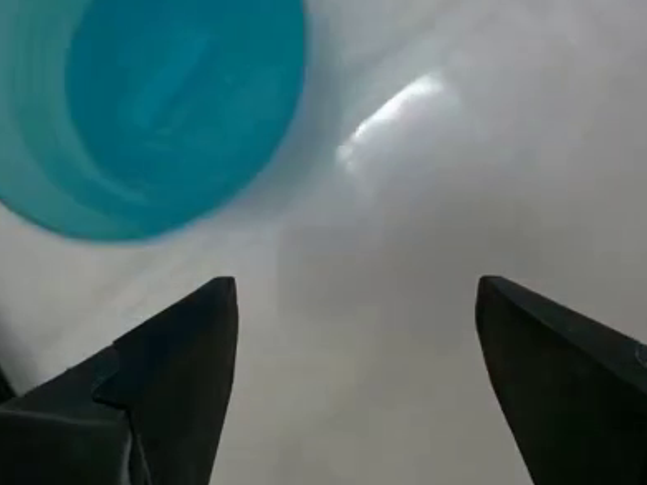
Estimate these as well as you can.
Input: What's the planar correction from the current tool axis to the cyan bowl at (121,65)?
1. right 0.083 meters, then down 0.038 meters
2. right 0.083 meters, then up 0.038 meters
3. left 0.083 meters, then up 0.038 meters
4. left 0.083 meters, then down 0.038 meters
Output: 3
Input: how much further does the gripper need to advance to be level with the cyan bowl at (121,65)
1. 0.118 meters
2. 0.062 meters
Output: 1
